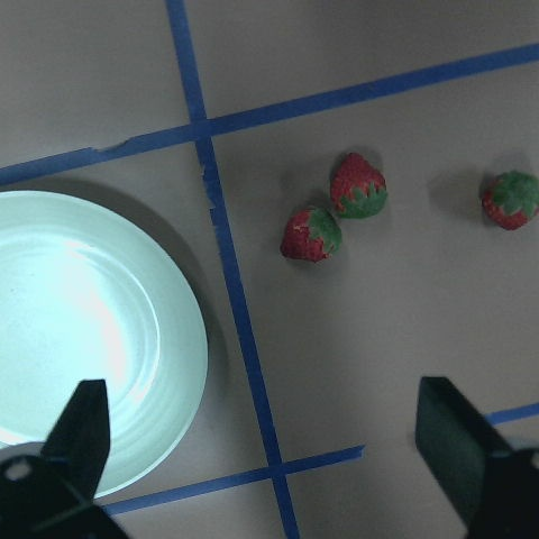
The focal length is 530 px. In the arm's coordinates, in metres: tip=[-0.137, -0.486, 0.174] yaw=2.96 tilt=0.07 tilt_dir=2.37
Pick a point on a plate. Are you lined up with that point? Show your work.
Plate: pixel (21, 294)
Where the gripper would land: (233, 263)
Offset right in the image ≈ -0.128 m
Offset up in the image ≈ -0.013 m
Image right, in the arm's axes = (cos(yaw), sin(yaw)) = (cos(2.96), sin(2.96)) = (-0.984, 0.181)
Image up, in the arm's axes = (-sin(yaw), cos(yaw)) = (-0.181, -0.984)
Move = offset right × image right + offset up × image up = -0.128 × (-0.984, 0.181) + (-0.013) × (-0.181, -0.984) = (0.128, -0.010) m
Goal = tip + move = (-0.137, -0.486) + (0.128, -0.010) = (-0.009, -0.496) m
Distance to move = √(0.128² + (-0.010)²) = 0.128 m
Lined up (within 0.02 m)? 0.128 ≥ 0.02, so no
